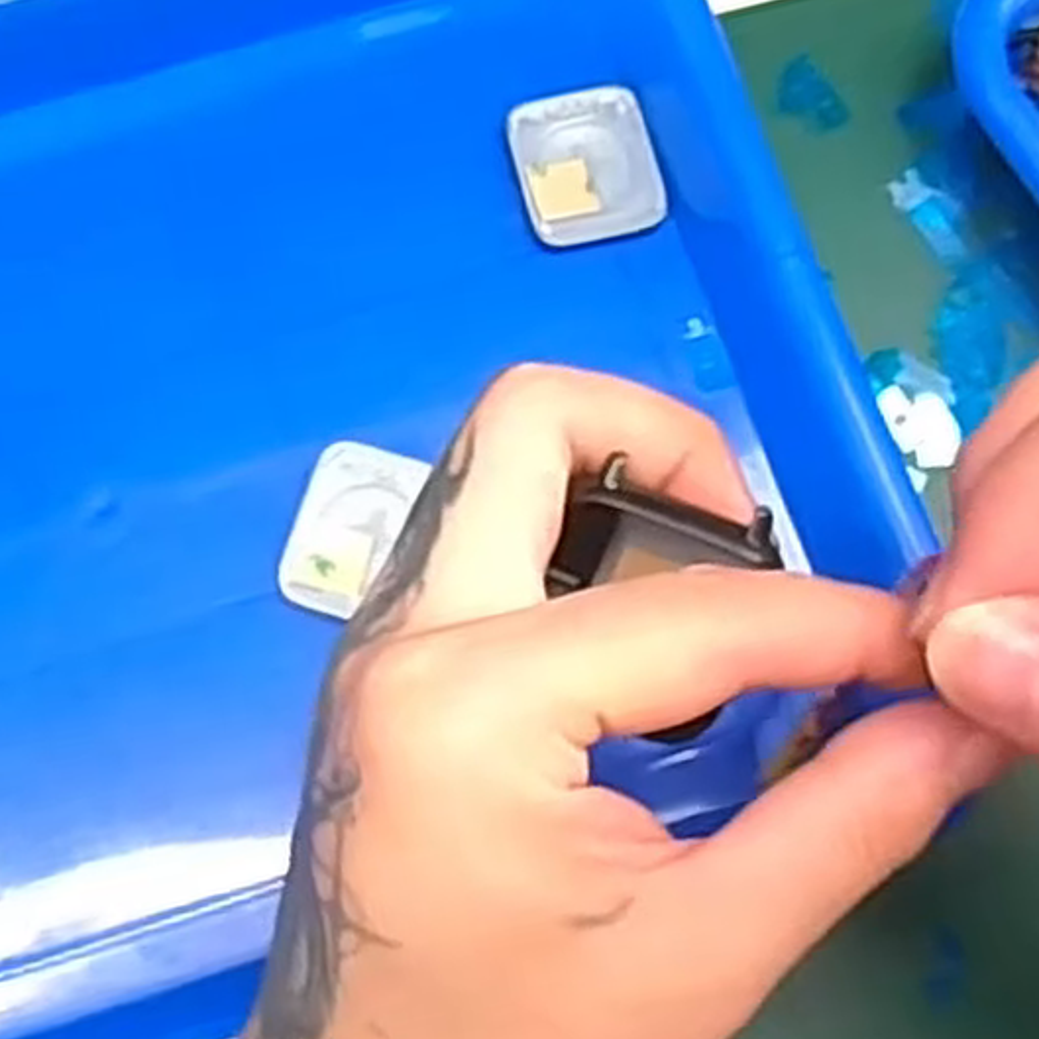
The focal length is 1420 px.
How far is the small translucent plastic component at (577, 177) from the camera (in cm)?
34.1
